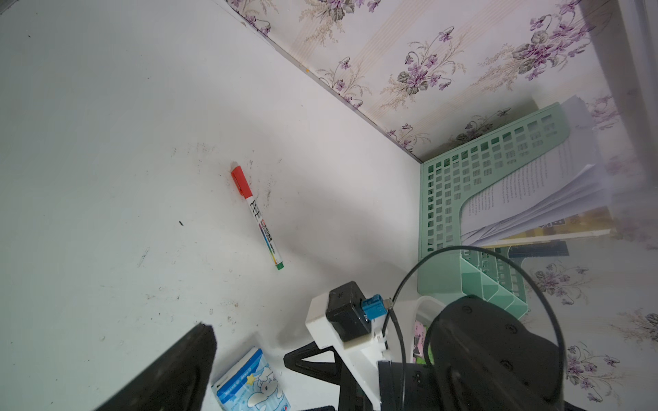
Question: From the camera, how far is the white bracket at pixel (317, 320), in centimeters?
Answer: 19.0

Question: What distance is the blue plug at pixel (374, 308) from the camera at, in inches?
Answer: 7.7

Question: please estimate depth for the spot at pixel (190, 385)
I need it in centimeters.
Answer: 8.0

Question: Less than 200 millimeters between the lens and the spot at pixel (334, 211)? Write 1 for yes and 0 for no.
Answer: 0

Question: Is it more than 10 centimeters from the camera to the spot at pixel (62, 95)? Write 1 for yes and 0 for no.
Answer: 1

